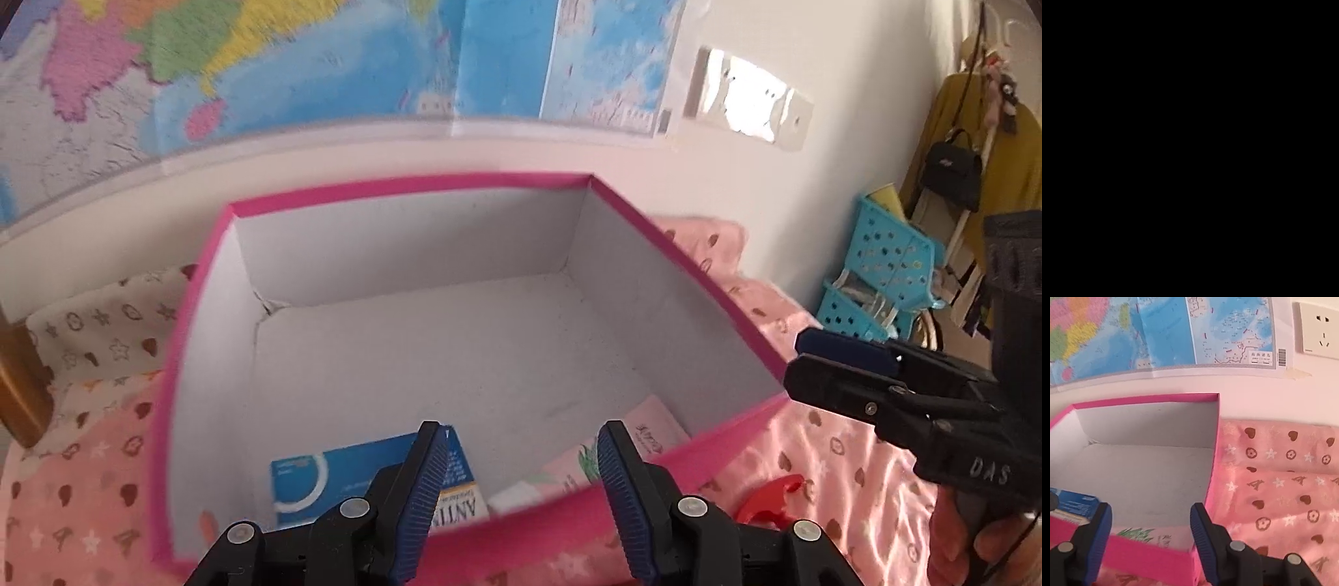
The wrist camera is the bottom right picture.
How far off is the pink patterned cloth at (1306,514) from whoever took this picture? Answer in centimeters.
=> 23.2 cm or so.
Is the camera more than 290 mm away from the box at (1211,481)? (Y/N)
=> N.
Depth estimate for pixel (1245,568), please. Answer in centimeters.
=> Its depth is about 6.4 cm.
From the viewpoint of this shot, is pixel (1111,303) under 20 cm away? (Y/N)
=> N.
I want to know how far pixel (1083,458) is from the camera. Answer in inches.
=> Pixel (1083,458) sits about 14.3 in away.
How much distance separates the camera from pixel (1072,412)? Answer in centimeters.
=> Somewhere near 35.0 cm.
